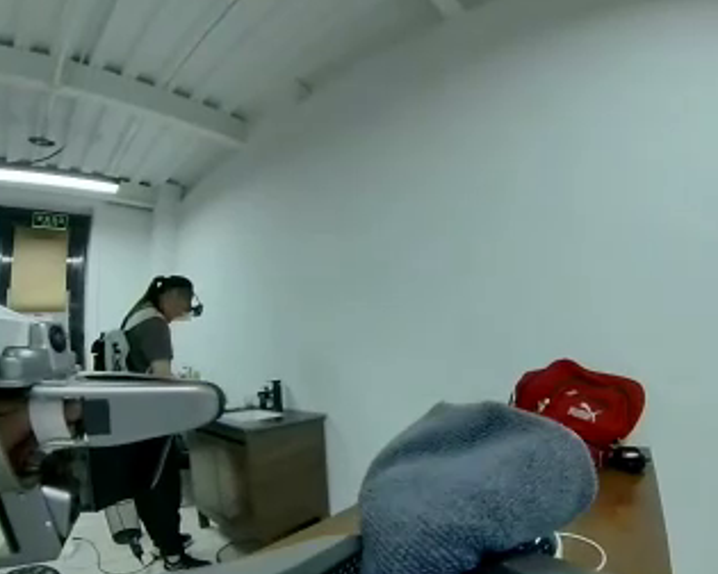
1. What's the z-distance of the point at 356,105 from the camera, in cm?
Close to 197.0 cm.
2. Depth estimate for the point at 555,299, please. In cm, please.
About 109.3 cm.
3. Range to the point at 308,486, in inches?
I'd say 64.3 in.
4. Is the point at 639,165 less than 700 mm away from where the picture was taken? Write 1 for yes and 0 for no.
0
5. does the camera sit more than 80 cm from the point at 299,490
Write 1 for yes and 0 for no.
1
